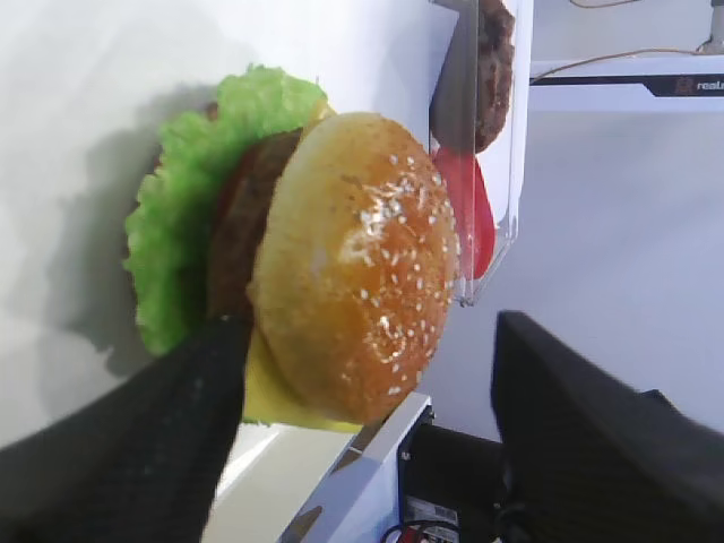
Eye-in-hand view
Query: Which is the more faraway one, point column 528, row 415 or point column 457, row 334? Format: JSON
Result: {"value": "point column 457, row 334"}
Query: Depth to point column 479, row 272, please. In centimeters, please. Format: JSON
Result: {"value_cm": 34.0}
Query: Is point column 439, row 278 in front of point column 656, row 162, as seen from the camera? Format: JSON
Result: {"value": true}
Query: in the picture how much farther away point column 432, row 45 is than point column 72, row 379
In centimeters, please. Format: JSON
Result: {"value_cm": 14.9}
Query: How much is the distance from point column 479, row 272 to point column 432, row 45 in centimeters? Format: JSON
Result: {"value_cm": 13.5}
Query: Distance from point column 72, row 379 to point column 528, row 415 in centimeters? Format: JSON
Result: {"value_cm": 11.2}
